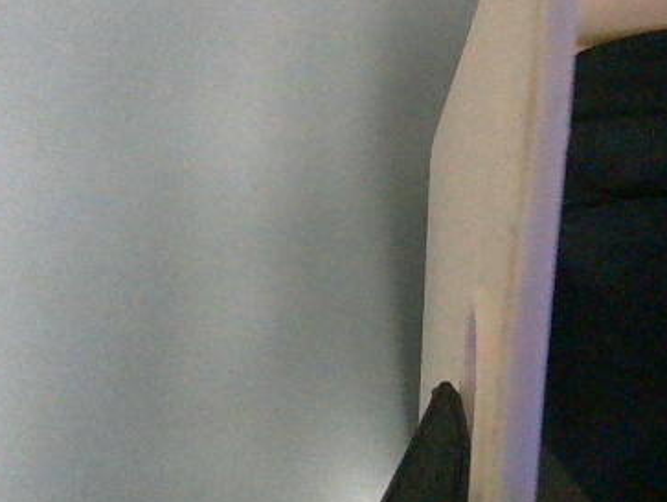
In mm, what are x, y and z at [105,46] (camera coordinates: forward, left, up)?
(341, 102, 92)

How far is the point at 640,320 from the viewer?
0.801 ft

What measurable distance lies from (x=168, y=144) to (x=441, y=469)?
279 mm

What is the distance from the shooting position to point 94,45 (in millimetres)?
342

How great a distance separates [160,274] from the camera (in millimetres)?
326

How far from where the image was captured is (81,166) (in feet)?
1.10

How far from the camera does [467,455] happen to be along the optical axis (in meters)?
0.08

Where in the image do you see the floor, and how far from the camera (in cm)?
[116,227], 33.0 cm

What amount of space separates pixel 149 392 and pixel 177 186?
9.0cm

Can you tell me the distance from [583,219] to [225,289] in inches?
6.11

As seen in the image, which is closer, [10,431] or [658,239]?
[658,239]

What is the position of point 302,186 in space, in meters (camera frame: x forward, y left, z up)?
(0.328, 0.013, 0.028)

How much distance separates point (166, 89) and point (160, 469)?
6.57 inches

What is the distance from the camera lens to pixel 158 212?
330 millimetres

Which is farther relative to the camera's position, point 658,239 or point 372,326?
point 372,326

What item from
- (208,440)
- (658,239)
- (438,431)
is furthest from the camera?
(208,440)

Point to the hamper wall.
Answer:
(528,188)

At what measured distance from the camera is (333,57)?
13.12 inches

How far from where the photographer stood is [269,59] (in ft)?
1.10
